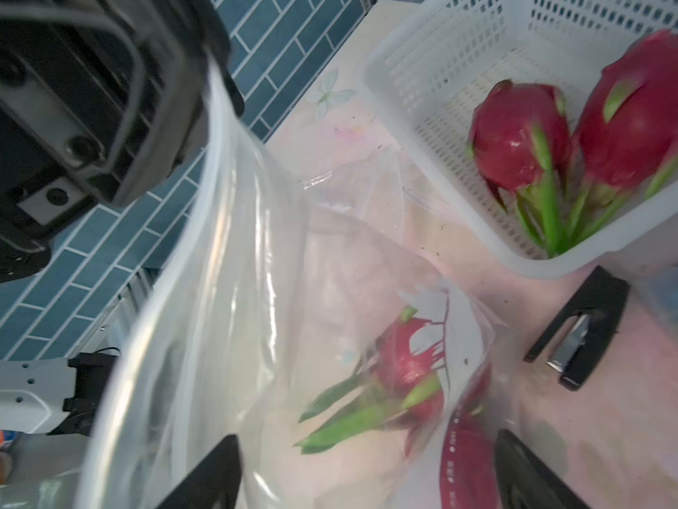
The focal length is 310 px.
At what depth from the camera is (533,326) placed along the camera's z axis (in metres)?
0.297

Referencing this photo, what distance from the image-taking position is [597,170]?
0.276m

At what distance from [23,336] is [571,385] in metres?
0.865

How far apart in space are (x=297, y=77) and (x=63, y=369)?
0.597 m

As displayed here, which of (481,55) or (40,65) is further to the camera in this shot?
(481,55)

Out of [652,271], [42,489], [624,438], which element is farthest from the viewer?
[42,489]

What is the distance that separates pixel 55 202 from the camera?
4.51 inches

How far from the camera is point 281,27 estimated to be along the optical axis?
60.2 centimetres

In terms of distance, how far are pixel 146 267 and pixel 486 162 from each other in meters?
0.676

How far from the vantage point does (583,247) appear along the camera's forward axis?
0.700 ft

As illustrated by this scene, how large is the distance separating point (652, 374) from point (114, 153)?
385 mm

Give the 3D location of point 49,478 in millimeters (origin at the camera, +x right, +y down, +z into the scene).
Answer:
(-508, 369, 559)

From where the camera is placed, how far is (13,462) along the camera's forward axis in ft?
2.050

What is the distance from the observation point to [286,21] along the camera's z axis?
602 mm

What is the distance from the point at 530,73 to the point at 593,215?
223 mm

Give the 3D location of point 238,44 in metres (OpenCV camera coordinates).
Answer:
(-0.176, -0.345, 0.575)

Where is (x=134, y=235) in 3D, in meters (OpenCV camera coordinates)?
(-0.400, -0.032, 0.635)

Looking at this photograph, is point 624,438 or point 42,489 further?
point 42,489

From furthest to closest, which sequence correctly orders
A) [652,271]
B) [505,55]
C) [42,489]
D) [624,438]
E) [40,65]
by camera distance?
1. [42,489]
2. [505,55]
3. [652,271]
4. [624,438]
5. [40,65]

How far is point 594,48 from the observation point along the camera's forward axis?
34.9 centimetres

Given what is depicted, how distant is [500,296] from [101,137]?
0.343 m

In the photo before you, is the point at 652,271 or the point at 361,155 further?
the point at 361,155

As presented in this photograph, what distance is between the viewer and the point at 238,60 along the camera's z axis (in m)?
0.588
